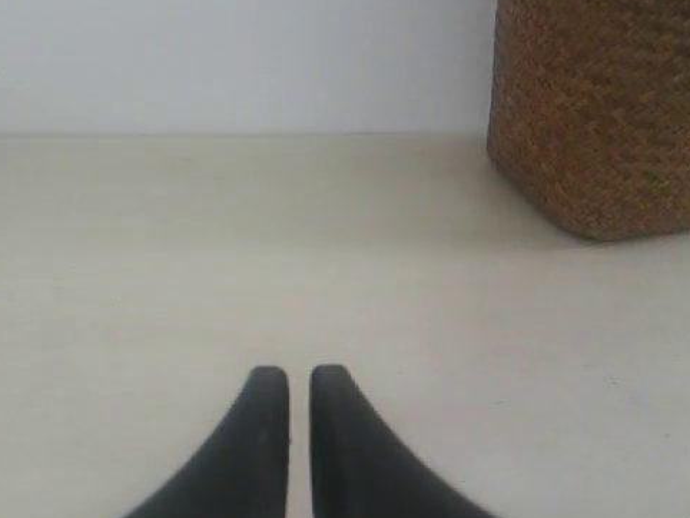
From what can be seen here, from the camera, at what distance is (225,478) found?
0.075 meters

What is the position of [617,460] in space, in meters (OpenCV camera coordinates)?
(0.131, 0.097, 0.353)

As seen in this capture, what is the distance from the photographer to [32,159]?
2.025 ft

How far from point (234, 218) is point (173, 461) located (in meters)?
0.238

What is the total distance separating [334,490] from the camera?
74 millimetres

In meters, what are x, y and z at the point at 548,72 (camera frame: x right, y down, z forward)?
(0.135, -0.125, 0.480)

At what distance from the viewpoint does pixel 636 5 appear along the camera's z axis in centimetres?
42.0

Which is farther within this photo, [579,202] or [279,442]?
[579,202]

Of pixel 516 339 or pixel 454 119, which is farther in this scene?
pixel 454 119

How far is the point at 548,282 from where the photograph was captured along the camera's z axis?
0.478 meters

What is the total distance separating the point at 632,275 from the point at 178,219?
32.6 centimetres

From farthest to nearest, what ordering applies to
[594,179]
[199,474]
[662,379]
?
[594,179], [662,379], [199,474]

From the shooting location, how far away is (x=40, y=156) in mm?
621

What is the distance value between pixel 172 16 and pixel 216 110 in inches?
3.65

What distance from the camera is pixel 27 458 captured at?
0.337 meters

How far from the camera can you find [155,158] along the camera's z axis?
0.626 metres

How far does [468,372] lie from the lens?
1.316ft

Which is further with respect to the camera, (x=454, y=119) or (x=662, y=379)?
(x=454, y=119)

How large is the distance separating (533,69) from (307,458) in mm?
445

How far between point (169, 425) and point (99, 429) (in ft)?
0.116

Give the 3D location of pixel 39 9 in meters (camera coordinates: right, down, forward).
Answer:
(-0.266, -0.217, 0.601)

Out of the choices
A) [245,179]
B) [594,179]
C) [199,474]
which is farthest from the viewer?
[245,179]

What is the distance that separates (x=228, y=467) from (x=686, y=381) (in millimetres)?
383
